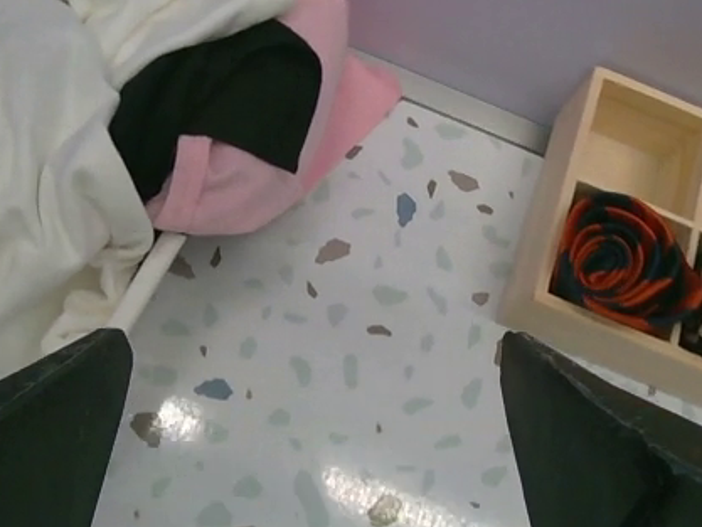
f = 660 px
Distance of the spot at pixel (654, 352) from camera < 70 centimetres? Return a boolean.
True
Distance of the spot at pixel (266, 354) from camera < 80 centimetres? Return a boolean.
True
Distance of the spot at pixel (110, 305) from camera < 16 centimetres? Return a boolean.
False
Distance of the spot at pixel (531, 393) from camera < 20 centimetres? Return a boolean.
True
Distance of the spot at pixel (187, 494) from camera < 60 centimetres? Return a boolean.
True
